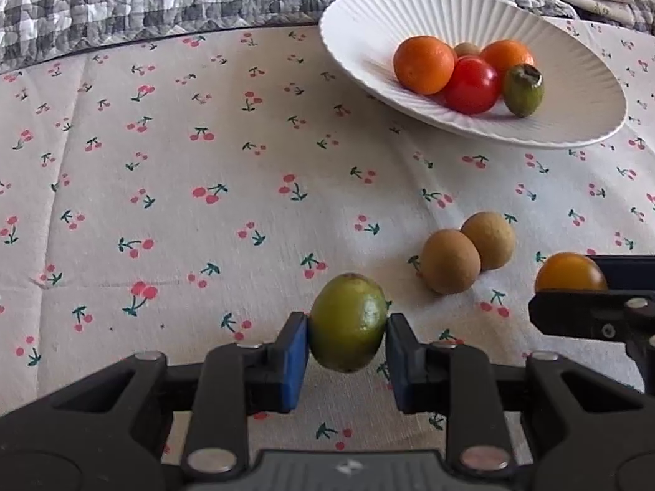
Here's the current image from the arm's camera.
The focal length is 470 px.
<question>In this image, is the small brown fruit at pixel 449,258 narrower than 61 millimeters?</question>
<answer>Yes</answer>
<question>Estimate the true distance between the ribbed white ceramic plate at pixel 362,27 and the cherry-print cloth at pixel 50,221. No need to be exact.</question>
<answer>Approximately 239 millimeters</answer>
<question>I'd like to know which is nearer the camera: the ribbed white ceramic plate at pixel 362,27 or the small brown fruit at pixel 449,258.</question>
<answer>The small brown fruit</answer>
